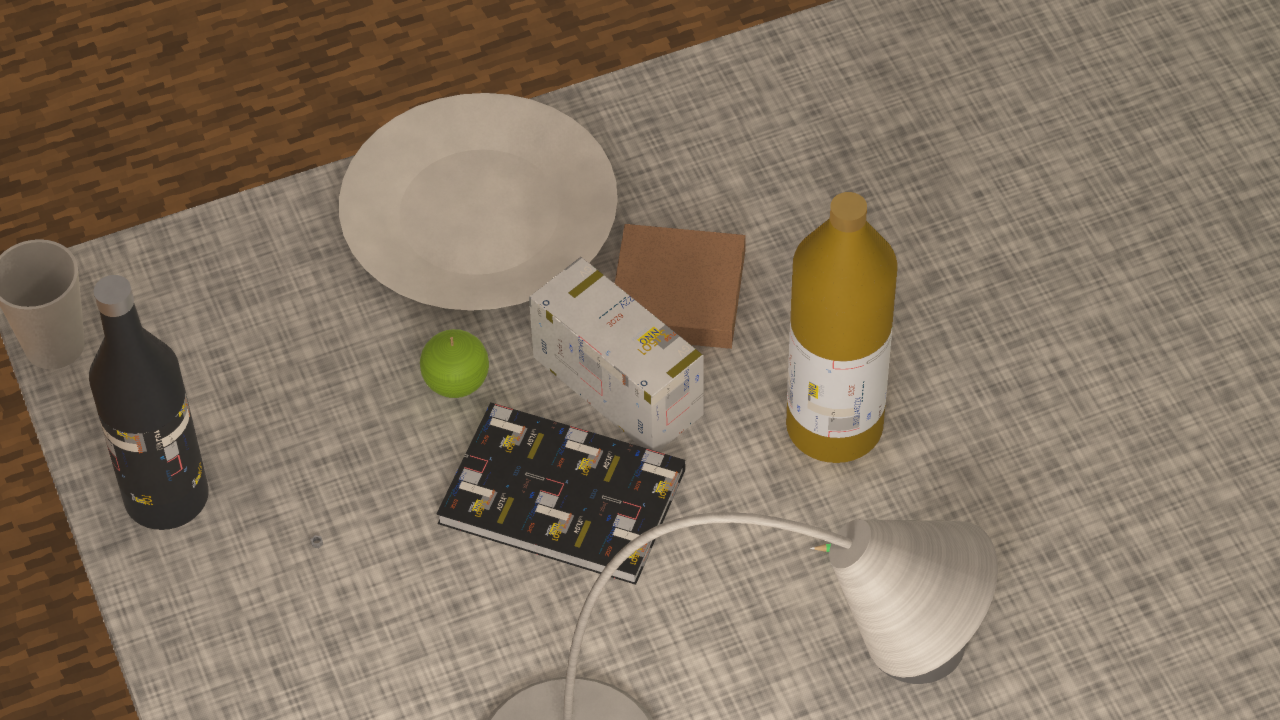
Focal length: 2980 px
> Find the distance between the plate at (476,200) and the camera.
Close to 2.84 metres.
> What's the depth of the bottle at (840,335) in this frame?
Looks like 2.51 metres.
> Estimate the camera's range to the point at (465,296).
2.76 metres or so.
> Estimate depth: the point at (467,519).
The point at (467,519) sits about 2.62 metres away.
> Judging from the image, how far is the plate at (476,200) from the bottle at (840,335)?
The distance is about 0.48 metres.
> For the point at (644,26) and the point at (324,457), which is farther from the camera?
I think the point at (644,26).
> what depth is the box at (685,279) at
Depth: 2.75 metres.
